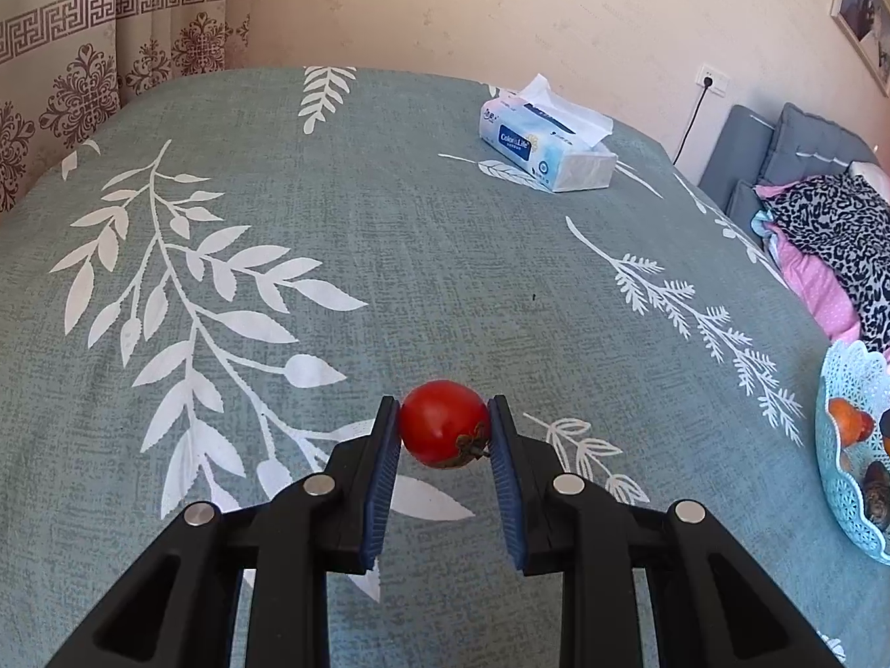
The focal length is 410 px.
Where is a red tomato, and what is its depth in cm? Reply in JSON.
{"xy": [442, 422], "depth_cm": 10.9}
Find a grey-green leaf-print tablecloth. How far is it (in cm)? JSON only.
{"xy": [251, 266], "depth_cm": 22.0}
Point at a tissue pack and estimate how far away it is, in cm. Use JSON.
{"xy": [547, 144], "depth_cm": 34.1}
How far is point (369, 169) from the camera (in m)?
0.320
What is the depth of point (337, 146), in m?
0.341
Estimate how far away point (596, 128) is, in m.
0.348
